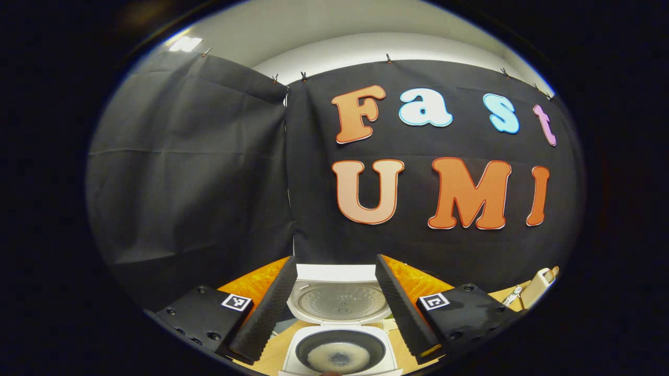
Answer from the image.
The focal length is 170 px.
1. I'm wondering how far the point at 266,223 is from the point at 423,114. Measure in mm.
about 938 mm
2. In this image, which is closer: the point at 423,114 or the point at 258,92?
the point at 423,114
3. what depth is the point at 343,126 at
Measure in mm.
about 773 mm
4. please estimate depth for the point at 267,247
Measure in mm.
about 774 mm
5. Estimate how far from the lens the point at 447,270 is. Measure in mm.
about 512 mm
6. What is the direct line distance between the point at 258,92 and the point at 267,247, in mm?
about 992 mm
7. By what amount is the point at 266,223 deeper than the point at 460,132, in mm?
about 290 mm
